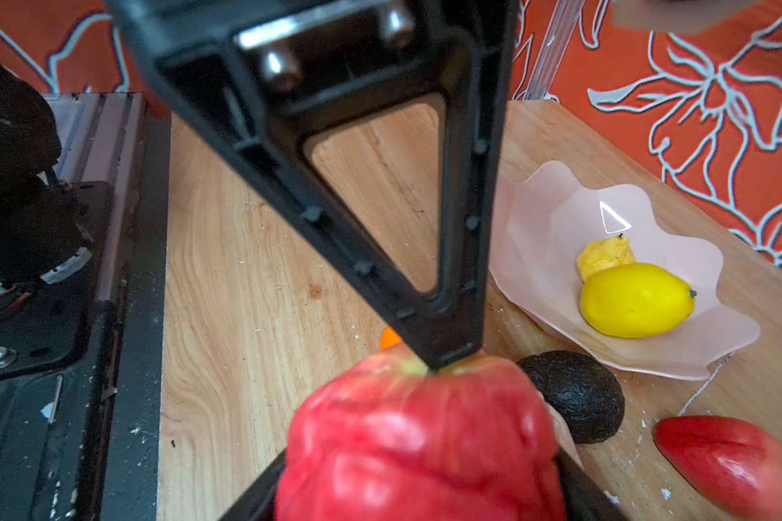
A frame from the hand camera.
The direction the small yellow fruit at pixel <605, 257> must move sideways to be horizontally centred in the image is left.
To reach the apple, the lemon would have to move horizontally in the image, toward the left.
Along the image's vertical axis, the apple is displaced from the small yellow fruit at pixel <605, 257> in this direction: down.
